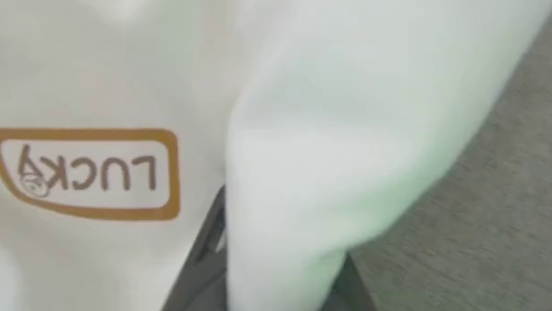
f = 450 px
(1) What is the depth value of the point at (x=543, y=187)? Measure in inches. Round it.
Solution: 6 inches
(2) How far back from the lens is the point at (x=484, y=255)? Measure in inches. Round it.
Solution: 5 inches
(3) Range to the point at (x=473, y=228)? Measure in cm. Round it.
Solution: 14 centimeters
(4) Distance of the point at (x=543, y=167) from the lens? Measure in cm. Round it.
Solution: 14 centimeters
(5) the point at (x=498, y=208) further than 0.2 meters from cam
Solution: no
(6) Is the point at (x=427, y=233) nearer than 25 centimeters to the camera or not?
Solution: yes
